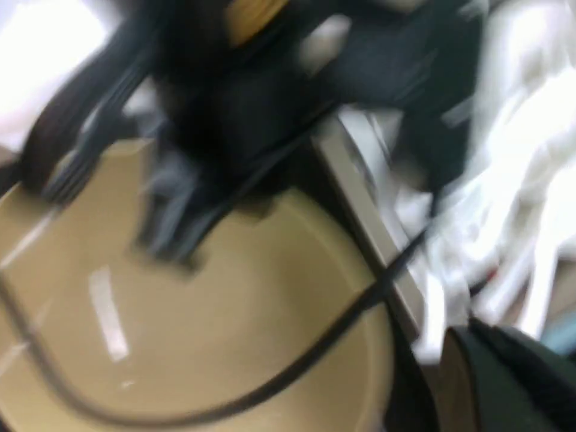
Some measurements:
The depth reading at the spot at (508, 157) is 15.0 inches.
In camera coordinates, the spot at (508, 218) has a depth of 15.0 inches.
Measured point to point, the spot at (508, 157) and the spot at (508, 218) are 1.7 inches apart.
